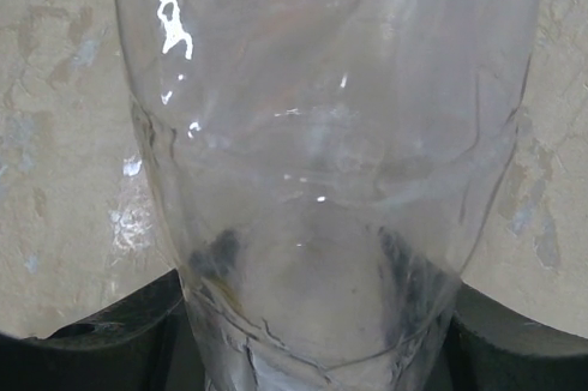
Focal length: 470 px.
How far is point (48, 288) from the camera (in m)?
0.24
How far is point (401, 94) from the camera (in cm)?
23.8
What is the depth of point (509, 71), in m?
0.24
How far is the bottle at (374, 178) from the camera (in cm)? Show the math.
Physical size ≈ 18.0 cm
Endpoints: (149, 178), (499, 178)
Apparent size = 499 - 149 = 350 px
Depth = focal length * physical size / apparent size = 470 * 18.0 / 350 = 24.2 cm
